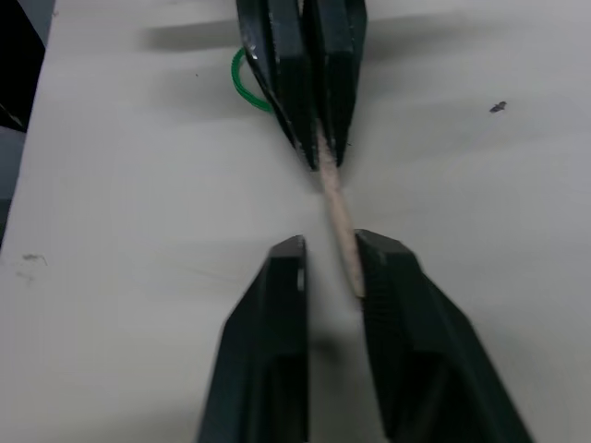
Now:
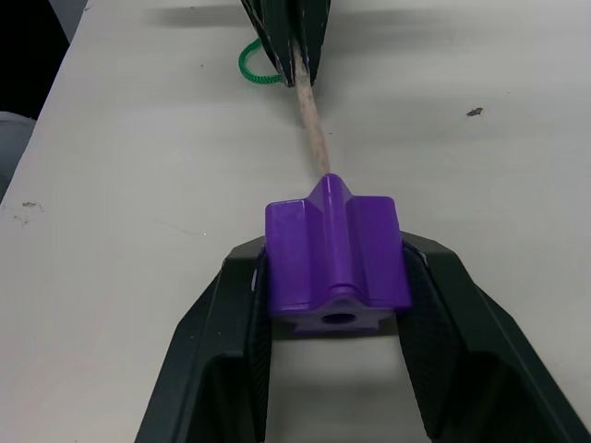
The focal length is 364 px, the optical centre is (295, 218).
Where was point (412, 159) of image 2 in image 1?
[450, 192]
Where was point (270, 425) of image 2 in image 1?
out of view
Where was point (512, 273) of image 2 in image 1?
[569, 316]
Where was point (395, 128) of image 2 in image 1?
[428, 157]
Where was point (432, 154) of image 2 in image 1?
[471, 184]
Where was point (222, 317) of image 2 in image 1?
on the gripper
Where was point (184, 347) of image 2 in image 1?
on the gripper
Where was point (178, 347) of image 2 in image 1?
on the gripper
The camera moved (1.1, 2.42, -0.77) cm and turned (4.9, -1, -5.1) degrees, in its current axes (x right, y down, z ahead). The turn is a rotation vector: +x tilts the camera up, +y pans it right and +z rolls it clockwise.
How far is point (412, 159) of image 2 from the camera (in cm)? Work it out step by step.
In image 1: (450, 192)
Lens distortion: small
Without the rotation = (450, 192) rotated by (-4.9, 1, 5.1) degrees = (458, 237)
Shift in y = 237 − 159 = 78 px
Pixels from centre = 237 − 218 = 19 px
Depth = (focal length × move down − pixels from centre × move ahead) / shift = (364 × 2.42 − 19 × (-0.77)) / 78 = (880.88 − (-14.63)) / 78 = 895.51 / 78 = 11.5 cm
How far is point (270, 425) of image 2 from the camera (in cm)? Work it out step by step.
In image 1: out of view, so can't triangulate
Depth ≈ 7.9 cm
